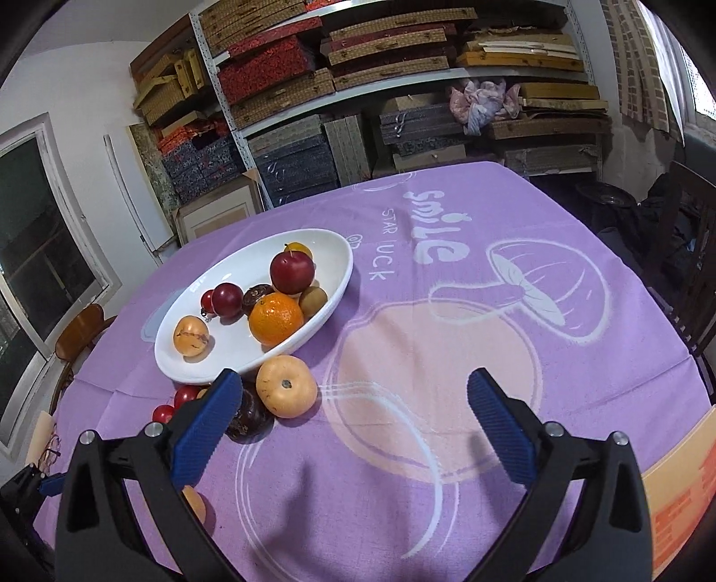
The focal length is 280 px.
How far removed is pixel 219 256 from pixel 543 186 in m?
1.377

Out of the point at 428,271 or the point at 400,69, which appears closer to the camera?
the point at 428,271

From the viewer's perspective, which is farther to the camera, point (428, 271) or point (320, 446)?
point (428, 271)

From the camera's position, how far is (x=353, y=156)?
1227 mm

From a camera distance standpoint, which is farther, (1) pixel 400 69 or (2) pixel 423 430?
(1) pixel 400 69

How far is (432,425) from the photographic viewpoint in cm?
15.3

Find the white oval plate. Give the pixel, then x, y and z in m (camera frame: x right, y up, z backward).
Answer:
(215, 363), at (-0.140, -0.069, -0.247)

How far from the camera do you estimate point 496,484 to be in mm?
110

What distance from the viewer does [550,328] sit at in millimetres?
175

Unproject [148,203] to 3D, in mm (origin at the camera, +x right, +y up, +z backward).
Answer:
(-1228, 549, -1241)

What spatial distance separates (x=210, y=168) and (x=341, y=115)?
0.807 meters

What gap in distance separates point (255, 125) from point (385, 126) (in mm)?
638

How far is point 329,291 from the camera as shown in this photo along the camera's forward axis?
0.909 feet

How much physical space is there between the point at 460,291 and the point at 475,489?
0.172 meters

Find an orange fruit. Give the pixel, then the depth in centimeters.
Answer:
(196, 505), 11.8 centimeters

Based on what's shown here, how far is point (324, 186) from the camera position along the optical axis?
133.0 cm

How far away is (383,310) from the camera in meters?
0.250

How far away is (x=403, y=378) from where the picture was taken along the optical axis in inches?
7.42

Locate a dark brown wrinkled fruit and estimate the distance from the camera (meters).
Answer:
[251,414], 0.174 meters

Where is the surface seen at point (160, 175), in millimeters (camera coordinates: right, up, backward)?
(-1223, 759, -1303)
